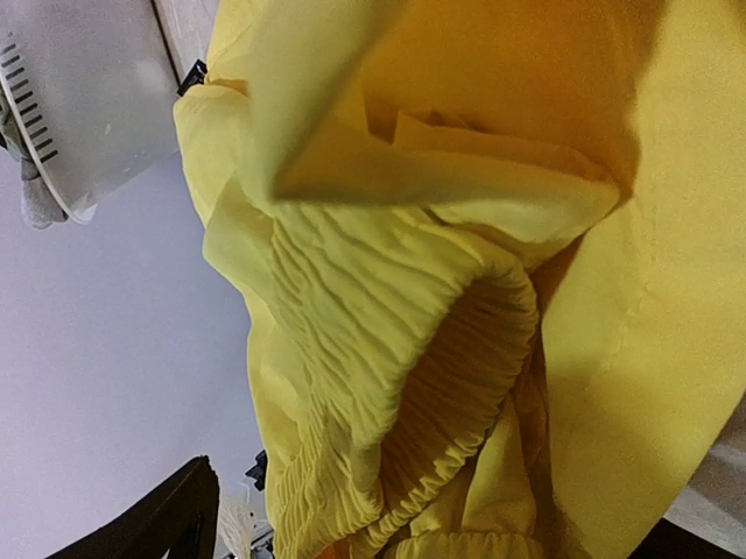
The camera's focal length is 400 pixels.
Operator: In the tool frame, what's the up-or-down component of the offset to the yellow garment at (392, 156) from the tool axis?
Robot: Up 80 millimeters.
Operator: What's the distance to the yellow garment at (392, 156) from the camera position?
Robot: 55 millimeters.
